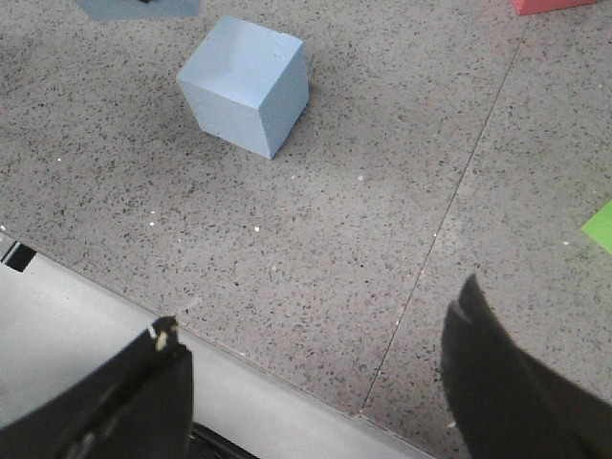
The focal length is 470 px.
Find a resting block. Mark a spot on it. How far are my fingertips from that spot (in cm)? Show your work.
Where the fingertips would meet: at (315, 347), depth ≈ 11.7 cm
Resting block: at (243, 81), depth ≈ 29.5 cm
Ahead = object depth - fingertip depth = 29.5 - 11.7 = 17.8 cm
Right of the fingertips ≈ -4.0 cm
Down from the fingertips ≈ -11.7 cm
Straight-line distance = sqrt(ahead^2 + right^2 + down^2) = sqrt(17.8^2 + (-4.0)^2 + (-11.7)^2) = 21.7 cm
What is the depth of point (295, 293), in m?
0.298
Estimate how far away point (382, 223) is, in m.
0.312
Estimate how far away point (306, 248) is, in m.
0.309
